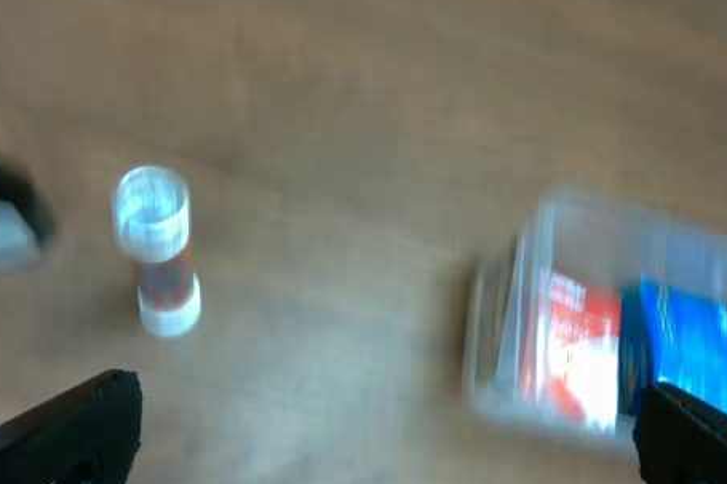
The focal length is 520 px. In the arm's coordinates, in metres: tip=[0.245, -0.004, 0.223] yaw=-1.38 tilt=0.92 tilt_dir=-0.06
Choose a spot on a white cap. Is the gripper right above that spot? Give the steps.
White cap: at (166, 321)
Going straight down, the gripper lands at: (258, 434)
Error right in the image ≈ -0.057 m
Error up in the image ≈ 0.057 m
Image right, in the arm's axes = (cos(yaw), sin(yaw)) = (cos(-1.38), sin(-1.38)) = (0.190, -0.982)
Image up, in the arm's axes = (-sin(yaw), cos(yaw)) = (0.982, 0.190)
Move = error right × image right + error up × image up = -0.057 × (0.190, -0.982) + 0.057 × (0.982, 0.190) = (0.045, 0.067) m
Goal = tip + move = (0.245, -0.004) + (0.045, 0.067) = (0.290, 0.063) m
Length of the move = √(0.045² + 0.067²) = 0.081 m
Lined up (within 0.02 m)? 0.081 ≥ 0.02, so no
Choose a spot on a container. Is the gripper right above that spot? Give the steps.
Container: at (617, 248)
Going straight down, the gripper lands at: (258, 434)
Error right in the image ≈ 0.223 m
Error up in the image ≈ 0.119 m
Image right, in the arm's axes = (cos(yaw), sin(yaw)) = (cos(-1.38), sin(-1.38)) = (0.190, -0.982)
Image up, in the arm's axes = (-sin(yaw), cos(yaw)) = (0.982, 0.190)
Move = error right × image right + error up × image up = 0.223 × (0.190, -0.982) + 0.119 × (0.982, 0.190) = (0.159, -0.196) m
Goal = tip + move = (0.245, -0.004) + (0.159, -0.196) = (0.404, -0.200) m
Length of the move = √(0.159² + (-0.196)²) = 0.252 m
Lined up (within 0.02 m)? 0.252 ≥ 0.02, so no
